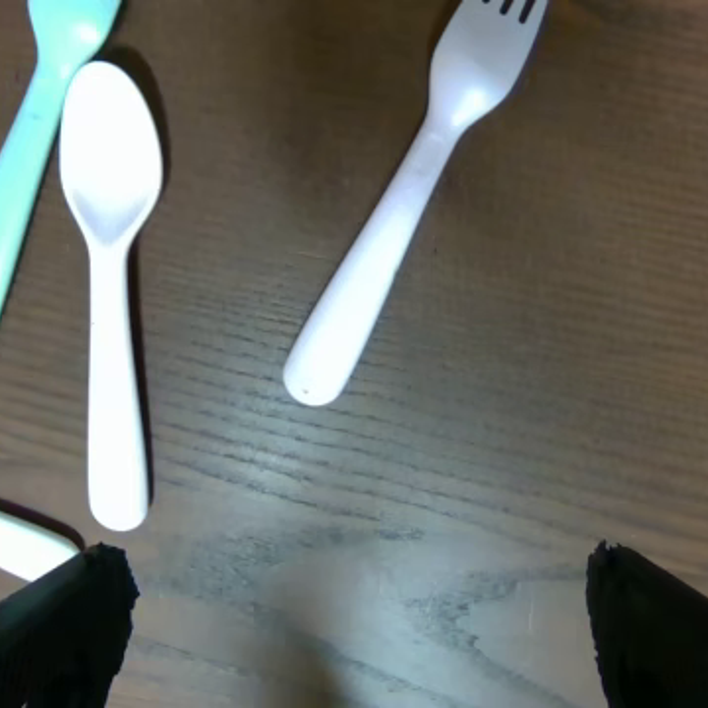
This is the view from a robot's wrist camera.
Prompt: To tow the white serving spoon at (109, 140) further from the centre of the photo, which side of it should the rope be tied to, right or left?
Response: Left

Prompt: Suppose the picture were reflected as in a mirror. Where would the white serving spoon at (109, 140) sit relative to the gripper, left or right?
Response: Right

